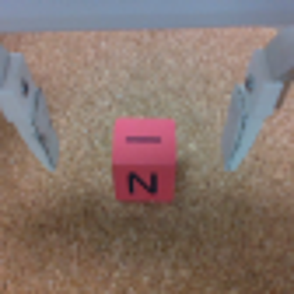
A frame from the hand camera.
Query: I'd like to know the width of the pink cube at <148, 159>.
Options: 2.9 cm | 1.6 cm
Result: 2.9 cm
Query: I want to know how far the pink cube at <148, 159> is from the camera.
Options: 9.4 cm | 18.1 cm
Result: 18.1 cm
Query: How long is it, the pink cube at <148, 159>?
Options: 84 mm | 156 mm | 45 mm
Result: 45 mm
